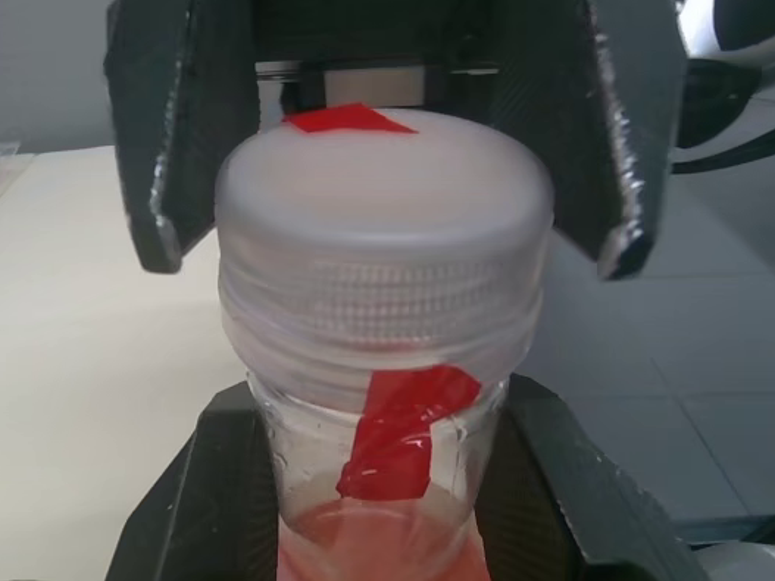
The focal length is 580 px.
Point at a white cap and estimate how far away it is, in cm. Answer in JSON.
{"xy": [443, 281], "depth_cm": 5.2}
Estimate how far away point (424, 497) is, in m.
0.069
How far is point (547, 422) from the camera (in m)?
0.069
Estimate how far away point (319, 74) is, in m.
0.105
